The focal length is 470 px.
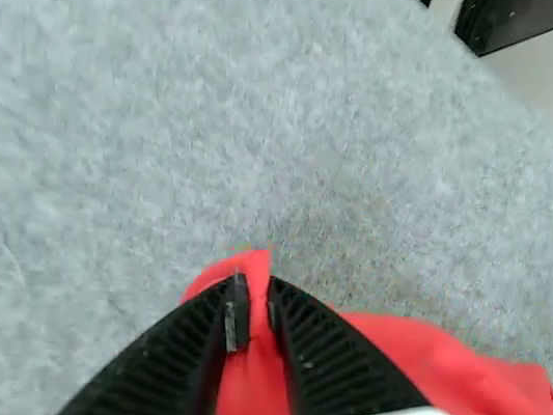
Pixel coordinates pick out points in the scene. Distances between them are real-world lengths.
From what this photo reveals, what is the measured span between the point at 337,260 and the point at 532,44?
27.11 inches

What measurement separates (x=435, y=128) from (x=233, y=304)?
0.278 meters

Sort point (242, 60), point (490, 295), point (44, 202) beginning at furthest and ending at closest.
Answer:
point (490, 295) → point (242, 60) → point (44, 202)

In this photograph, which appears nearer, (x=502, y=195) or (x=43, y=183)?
(x=43, y=183)

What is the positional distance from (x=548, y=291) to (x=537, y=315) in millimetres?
24

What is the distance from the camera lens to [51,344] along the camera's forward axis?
23.6cm

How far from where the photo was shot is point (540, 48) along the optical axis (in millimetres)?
776

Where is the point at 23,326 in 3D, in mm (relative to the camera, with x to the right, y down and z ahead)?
(-124, 58, 232)

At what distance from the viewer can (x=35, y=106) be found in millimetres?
244

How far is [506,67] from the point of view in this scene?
818 mm

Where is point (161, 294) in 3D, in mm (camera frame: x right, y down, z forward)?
(-64, 48, 261)

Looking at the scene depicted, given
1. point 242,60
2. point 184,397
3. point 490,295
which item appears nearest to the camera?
point 184,397

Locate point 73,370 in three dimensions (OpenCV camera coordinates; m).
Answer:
(-0.103, 0.083, 0.238)

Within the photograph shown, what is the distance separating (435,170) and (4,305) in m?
0.287

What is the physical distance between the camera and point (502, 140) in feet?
1.245

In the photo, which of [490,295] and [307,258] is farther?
[490,295]

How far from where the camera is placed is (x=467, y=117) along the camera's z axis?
36.7 centimetres

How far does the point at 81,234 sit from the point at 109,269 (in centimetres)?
2.3

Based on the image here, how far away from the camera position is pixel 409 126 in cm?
34.4

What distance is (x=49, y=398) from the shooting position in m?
0.233

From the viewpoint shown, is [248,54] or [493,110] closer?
[248,54]

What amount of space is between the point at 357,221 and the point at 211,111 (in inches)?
4.74

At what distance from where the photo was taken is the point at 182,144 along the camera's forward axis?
27.4 centimetres
